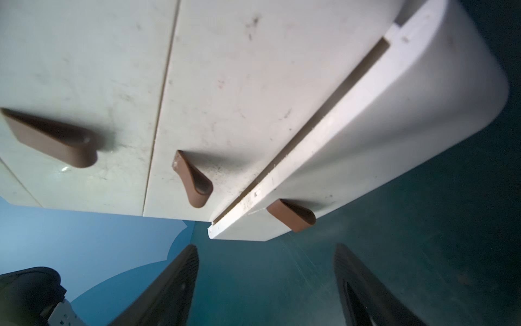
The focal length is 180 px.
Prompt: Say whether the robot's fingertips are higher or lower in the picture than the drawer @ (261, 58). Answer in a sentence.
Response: The robot's fingertips are lower in the picture.

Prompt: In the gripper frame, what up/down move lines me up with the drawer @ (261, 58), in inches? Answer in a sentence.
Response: In the gripper's frame, the vertical correction needed to align with the drawer @ (261, 58) is 3.5in up.

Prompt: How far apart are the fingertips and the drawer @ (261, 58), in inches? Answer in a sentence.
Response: Distance from the claw tips to the drawer @ (261, 58) is estimated at 3.5in.

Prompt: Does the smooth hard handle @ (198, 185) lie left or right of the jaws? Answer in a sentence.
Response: Relative to the gripper, the smooth hard handle @ (198, 185) is on the left.

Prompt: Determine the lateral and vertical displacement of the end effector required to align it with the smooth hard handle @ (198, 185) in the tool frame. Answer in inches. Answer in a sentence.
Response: The in-plane displacement from the gripper axis to the smooth hard handle @ (198, 185) amounts to 1.5in left and 1.0in up.

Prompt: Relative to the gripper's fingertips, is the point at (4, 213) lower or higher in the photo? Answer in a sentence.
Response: The point at (4, 213) is higher in the photo.

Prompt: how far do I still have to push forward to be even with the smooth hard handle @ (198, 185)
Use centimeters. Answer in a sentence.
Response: Projected onto the approach axis, the distance from the fingertips to the smooth hard handle @ (198, 185) comes to 2.8cm.

